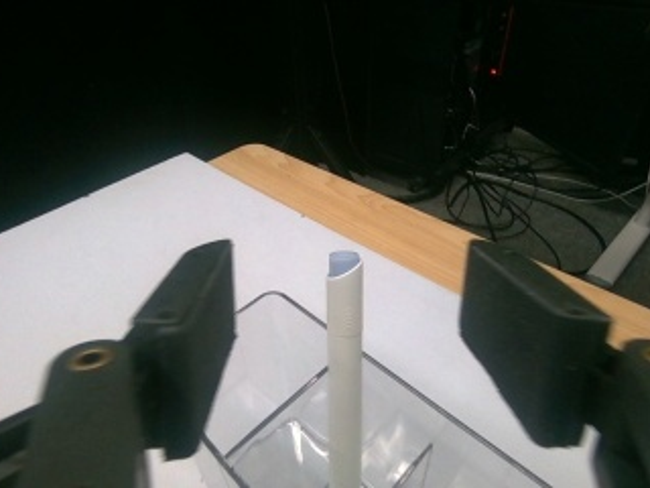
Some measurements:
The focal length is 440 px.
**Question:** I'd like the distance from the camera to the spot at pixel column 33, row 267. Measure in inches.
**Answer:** Approximately 14.4in

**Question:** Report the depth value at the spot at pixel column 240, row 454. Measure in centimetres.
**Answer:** Approximately 14.5cm

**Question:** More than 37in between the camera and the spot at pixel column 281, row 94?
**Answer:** Yes

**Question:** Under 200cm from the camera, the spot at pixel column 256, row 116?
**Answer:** Yes

